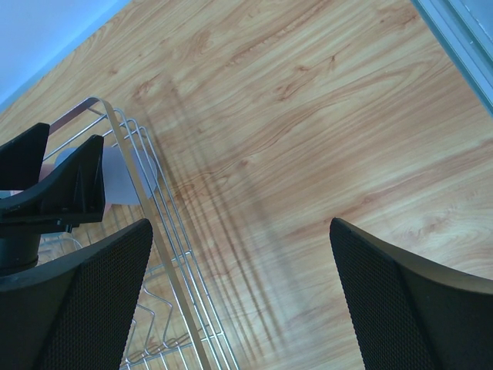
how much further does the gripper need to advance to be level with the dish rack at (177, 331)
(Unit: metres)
about 0.031 m
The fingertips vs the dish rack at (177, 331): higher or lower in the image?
higher
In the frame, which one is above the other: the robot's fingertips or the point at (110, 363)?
the robot's fingertips
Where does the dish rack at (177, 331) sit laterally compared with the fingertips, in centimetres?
left 9.1 cm
